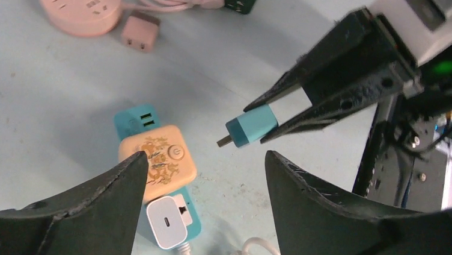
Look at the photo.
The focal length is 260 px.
**Using only one horizontal arrow key, which one, right or left, walks a crosshair from the teal power strip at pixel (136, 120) onto the teal plug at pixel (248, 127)?**
Right.

**Which of the teal power strip or the white charger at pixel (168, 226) leaves more empty space between itself and the top of the image?**
The white charger.

**Which side of the image centre has room free of the teal power strip, left or right?**
Right.

**If a crop box centered on the white charger were slid until it was centered on the teal plug, would it slide left or right?**
Right.

